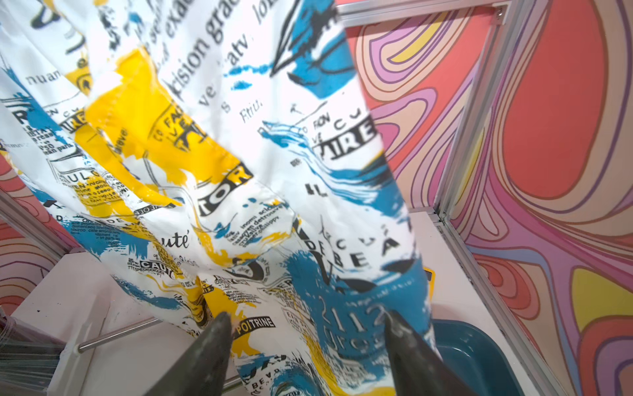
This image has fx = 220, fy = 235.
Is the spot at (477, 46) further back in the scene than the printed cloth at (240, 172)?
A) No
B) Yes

B) Yes

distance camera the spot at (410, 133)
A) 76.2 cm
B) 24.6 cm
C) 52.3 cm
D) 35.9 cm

C) 52.3 cm

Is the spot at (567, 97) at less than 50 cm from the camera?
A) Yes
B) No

A) Yes

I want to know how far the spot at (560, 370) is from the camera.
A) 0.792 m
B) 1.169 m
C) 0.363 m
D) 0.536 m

C) 0.363 m

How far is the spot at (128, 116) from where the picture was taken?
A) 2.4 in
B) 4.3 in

B) 4.3 in

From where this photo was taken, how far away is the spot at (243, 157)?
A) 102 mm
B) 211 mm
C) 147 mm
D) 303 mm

A) 102 mm

